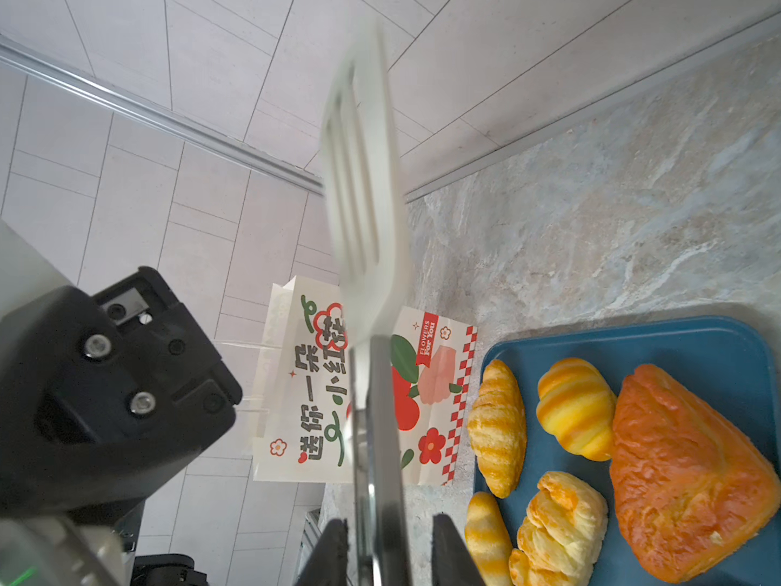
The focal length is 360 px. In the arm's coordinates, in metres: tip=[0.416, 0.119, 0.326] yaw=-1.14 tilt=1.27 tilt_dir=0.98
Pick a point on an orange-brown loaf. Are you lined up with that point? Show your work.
Orange-brown loaf: at (697, 486)
Spot straight below the gripper: (775, 535)
Offset right in the image ~ -0.019 m
Offset up in the image ~ 0.026 m
Image right, in the arm's axes = (cos(yaw), sin(yaw)) = (cos(-1.14), sin(-1.14)) = (0.418, -0.909)
Image up, in the arm's axes = (-sin(yaw), cos(yaw)) = (0.909, 0.418)
Move = offset right * image right + offset up * image up = -0.019 * (0.418, -0.909) + 0.026 * (0.909, 0.418) = (0.016, 0.028) m
Goal = tip + move = (0.416, 0.119) + (0.016, 0.028) = (0.432, 0.147) m
Distance to move = sqrt(0.016**2 + 0.028**2) = 0.032 m
Lined up (within 0.02 m)? 0.032 >= 0.02, so no
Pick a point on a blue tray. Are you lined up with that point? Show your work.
Blue tray: at (711, 351)
Spot straight below the gripper: (775, 535)
Offset right in the image ~ 0.009 m (as if seen from straight overhead; perspective puts the point's pixel left of the landing spot)
Offset up in the image ~ 0.117 m
Image right, in the arm's axes = (cos(yaw), sin(yaw)) = (cos(-1.14), sin(-1.14)) = (0.418, -0.909)
Image up, in the arm's axes = (-sin(yaw), cos(yaw)) = (0.909, 0.418)
Move = offset right * image right + offset up * image up = 0.009 * (0.418, -0.909) + 0.117 * (0.909, 0.418) = (0.110, 0.041) m
Goal = tip + move = (0.416, 0.119) + (0.110, 0.041) = (0.526, 0.160) m
Distance to move = sqrt(0.110**2 + 0.041**2) = 0.117 m
Lined up (within 0.02 m)? 0.117 >= 0.02, so no
